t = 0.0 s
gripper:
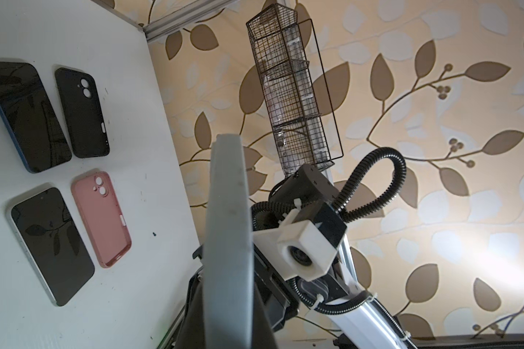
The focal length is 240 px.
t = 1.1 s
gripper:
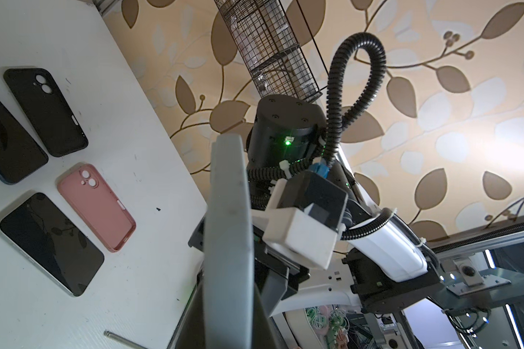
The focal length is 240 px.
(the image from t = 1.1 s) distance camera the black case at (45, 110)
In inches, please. 16.5 in
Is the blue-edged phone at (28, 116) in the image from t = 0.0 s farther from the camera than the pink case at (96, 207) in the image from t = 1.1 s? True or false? false
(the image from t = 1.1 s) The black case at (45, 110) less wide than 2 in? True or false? false
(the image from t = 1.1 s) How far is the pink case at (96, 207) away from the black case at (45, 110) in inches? 7.0 in
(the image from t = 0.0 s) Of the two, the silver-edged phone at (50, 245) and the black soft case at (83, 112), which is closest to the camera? the silver-edged phone
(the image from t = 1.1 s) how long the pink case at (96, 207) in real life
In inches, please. 6.2 in
